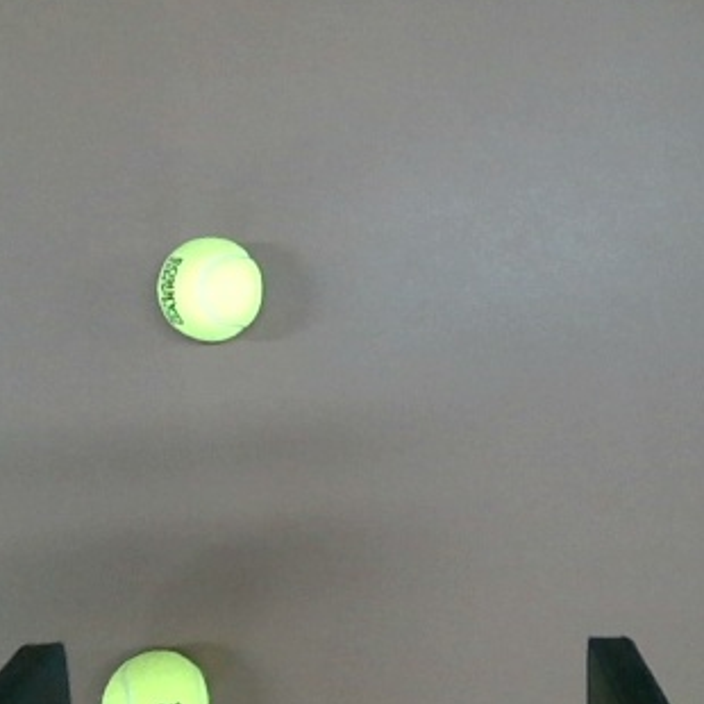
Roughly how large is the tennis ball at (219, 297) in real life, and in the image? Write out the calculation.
Actual size ≈ 6.5 cm
Endpoints: (174, 252), (248, 326)
Size in pixels = √((248 − 174)² + (326 − 252)²) = 105 px
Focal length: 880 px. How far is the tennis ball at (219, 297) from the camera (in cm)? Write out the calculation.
Distance = focal length × actual size / size in pixels = 880 × 6.5 / 105 = 54.5 cm
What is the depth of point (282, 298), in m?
0.604
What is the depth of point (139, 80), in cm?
60.1
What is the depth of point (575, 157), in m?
0.603
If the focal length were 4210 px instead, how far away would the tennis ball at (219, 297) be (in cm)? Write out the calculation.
Distance = focal length × actual size / size in pixels = 4210 × 6.5 / 105 = 260.6 cm
